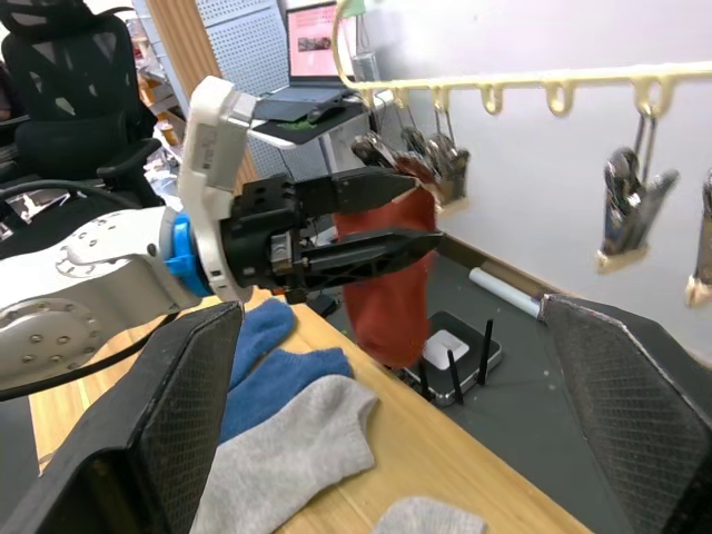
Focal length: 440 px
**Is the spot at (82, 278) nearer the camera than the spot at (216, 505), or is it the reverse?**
the spot at (82, 278)

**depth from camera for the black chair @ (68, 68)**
~135.8 cm

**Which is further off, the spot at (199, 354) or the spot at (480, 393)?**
the spot at (480, 393)

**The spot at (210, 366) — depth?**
~8.4 cm

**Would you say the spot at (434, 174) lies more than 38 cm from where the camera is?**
no

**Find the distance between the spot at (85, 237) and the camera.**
~23.5 cm

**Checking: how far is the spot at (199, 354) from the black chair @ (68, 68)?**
~168.0 cm

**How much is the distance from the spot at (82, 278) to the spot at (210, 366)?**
~17.0 cm

